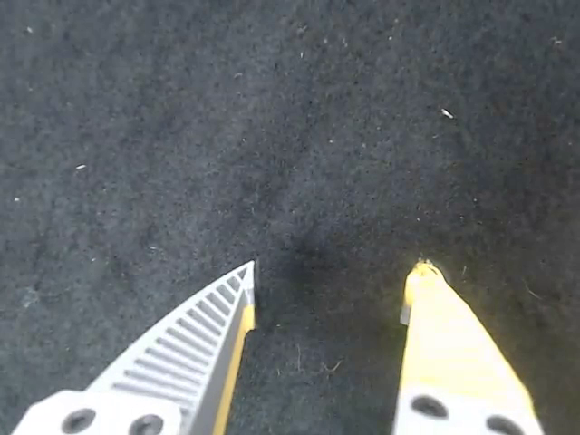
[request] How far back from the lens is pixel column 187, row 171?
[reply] Approximately 13.6 centimetres
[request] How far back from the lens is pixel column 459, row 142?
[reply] Approximately 13.5 centimetres
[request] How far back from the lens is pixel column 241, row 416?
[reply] Approximately 14.5 centimetres
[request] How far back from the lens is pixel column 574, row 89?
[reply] Approximately 13.3 centimetres
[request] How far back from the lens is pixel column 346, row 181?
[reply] Approximately 13.6 centimetres
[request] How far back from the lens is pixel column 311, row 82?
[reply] Approximately 13.3 centimetres
